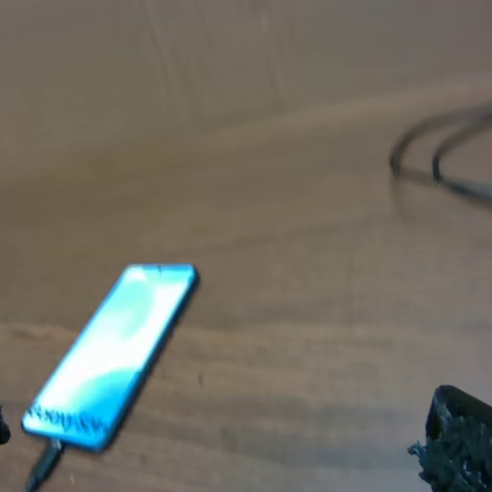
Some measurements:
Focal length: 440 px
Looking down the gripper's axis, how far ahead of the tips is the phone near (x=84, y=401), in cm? 15.1 cm
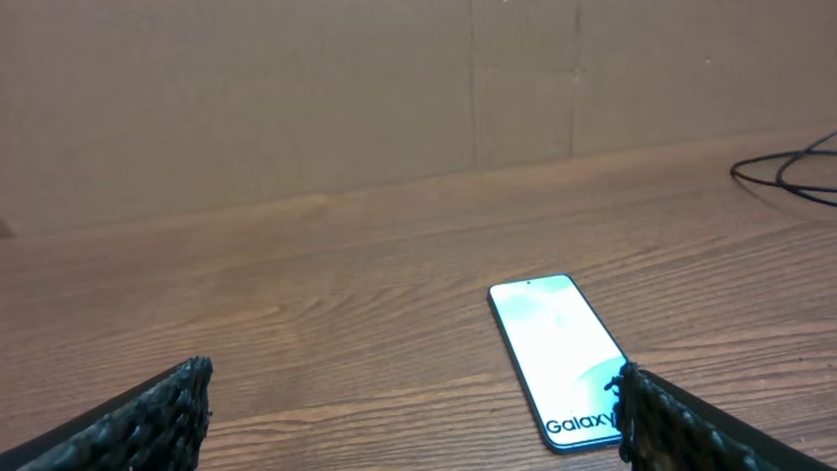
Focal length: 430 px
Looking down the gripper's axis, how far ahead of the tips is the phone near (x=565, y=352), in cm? 16.6 cm
